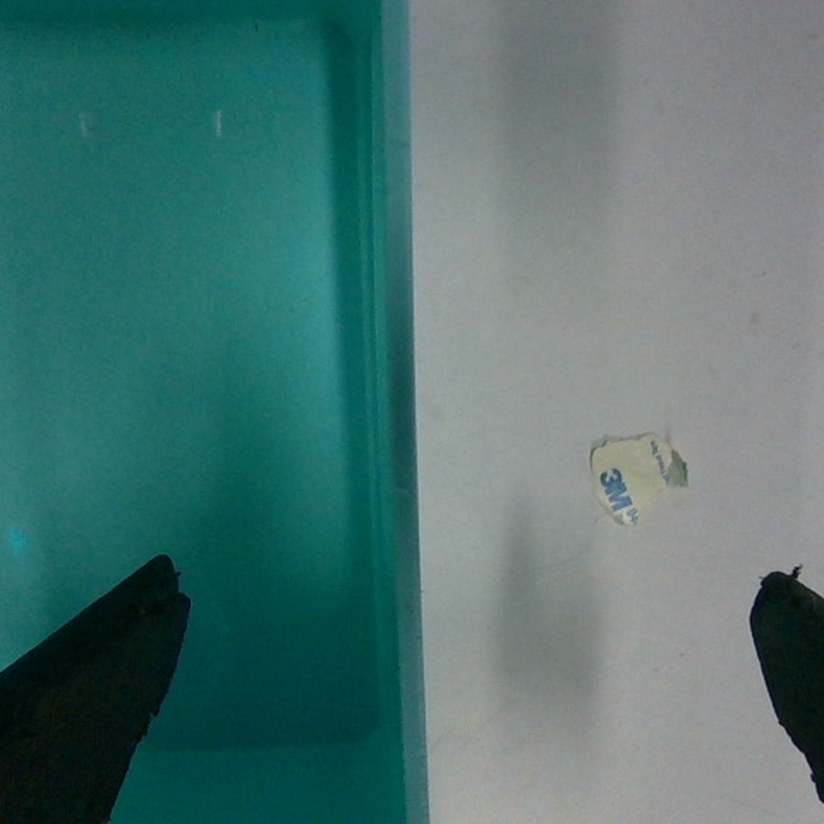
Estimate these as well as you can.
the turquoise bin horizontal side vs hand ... left
